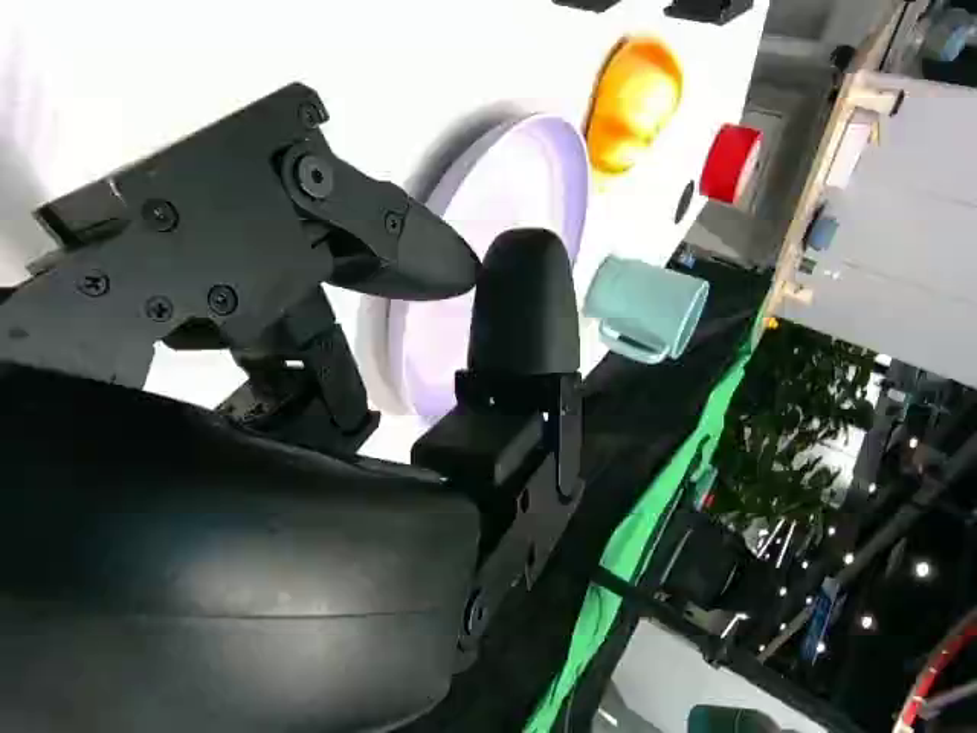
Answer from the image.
| the mug at pixel (649,306) measured width (cm) | 11 |
| the mug at pixel (649,306) z distance from camera (cm) | 55 |
